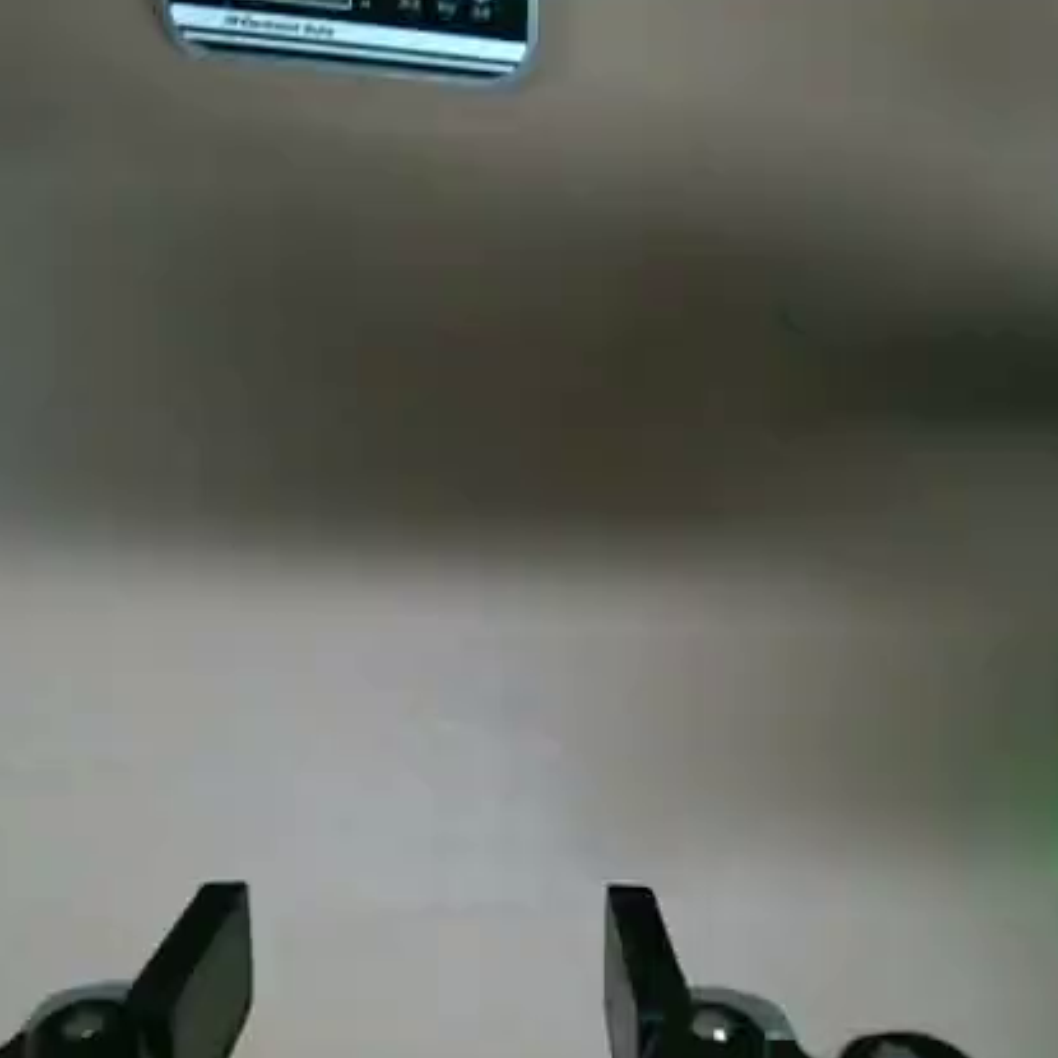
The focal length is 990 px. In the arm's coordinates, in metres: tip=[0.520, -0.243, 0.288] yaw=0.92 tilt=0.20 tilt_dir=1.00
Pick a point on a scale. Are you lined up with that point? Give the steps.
Scale: at (460, 29)
Going straight down, the gripper lands at: (346, 650)
Error right in the picture ≈ 0.050 m
Error up in the picture ≈ 0.257 m
Picture right, in the arm's axes = (cos(yaw), sin(yaw)) = (cos(0.92), sin(0.92)) = (0.606, 0.796)
Picture up, in the arm's axes = (-sin(yaw), cos(yaw)) = (-0.796, 0.606)
Move = error right × picture right + error up × picture up = 0.050 × (0.606, 0.796) + 0.257 × (-0.796, 0.606) = (-0.174, 0.196) m
Goal = tip + move = (0.520, -0.243) + (-0.174, 0.196) = (0.346, -0.047) m
Length of the move = √((-0.174)² + 0.196²) = 0.262 m
Lined up (within 0.02 m)? 0.262 ≥ 0.02, so no
